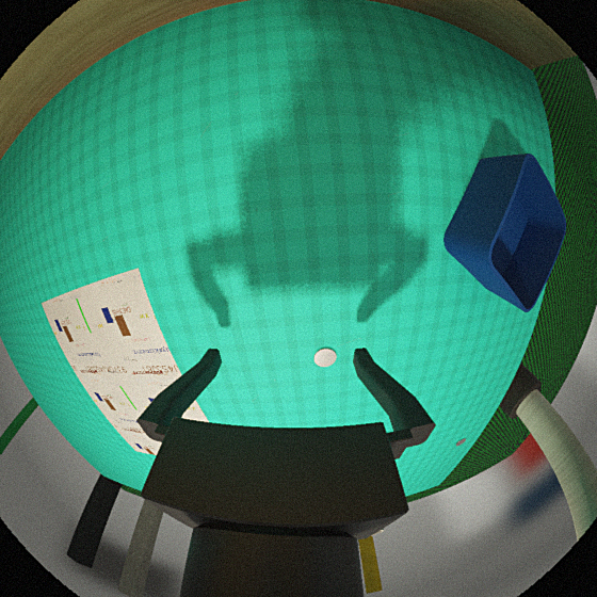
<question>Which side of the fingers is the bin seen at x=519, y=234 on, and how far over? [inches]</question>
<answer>Right: 9 inches.</answer>
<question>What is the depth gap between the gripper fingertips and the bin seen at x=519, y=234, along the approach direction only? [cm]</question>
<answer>3 centimeters.</answer>
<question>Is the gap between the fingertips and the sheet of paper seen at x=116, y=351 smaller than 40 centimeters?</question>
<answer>Yes.</answer>
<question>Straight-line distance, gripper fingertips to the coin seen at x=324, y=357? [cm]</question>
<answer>5 centimeters.</answer>
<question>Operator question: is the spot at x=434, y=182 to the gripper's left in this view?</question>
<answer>No.</answer>
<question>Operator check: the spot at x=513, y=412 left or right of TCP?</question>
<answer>Right.</answer>
